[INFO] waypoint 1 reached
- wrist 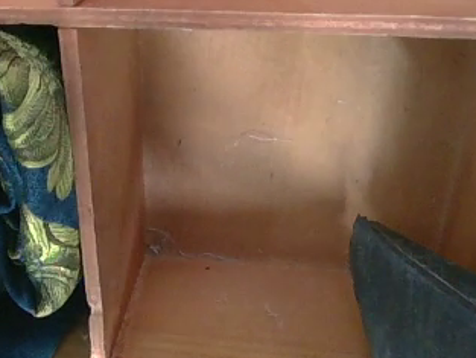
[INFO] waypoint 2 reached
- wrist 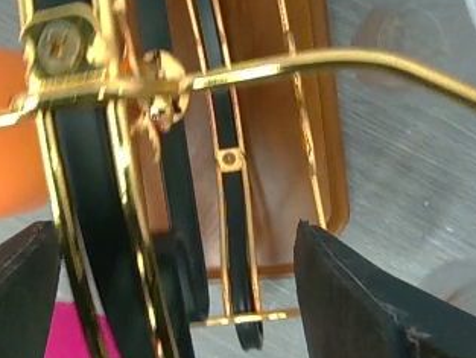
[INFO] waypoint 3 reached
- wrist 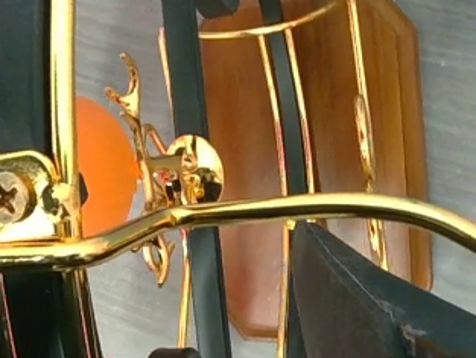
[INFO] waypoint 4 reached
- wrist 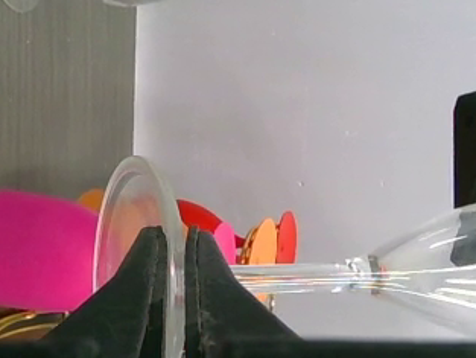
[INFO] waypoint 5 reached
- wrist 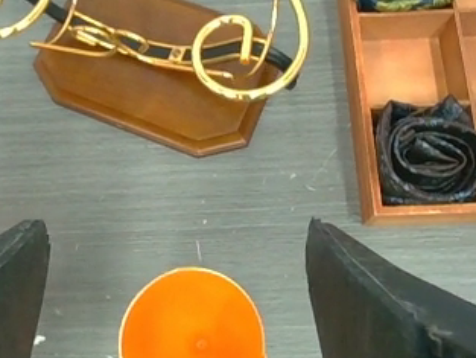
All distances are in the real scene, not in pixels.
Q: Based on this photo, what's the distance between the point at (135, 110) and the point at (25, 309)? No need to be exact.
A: 16 in.
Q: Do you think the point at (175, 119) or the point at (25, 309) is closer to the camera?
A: The point at (25, 309).
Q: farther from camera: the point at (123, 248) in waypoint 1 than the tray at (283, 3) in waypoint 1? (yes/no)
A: Yes.
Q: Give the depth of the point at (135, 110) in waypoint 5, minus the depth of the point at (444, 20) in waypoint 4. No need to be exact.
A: -7 in.
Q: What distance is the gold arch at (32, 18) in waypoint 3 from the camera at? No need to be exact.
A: 4 in.
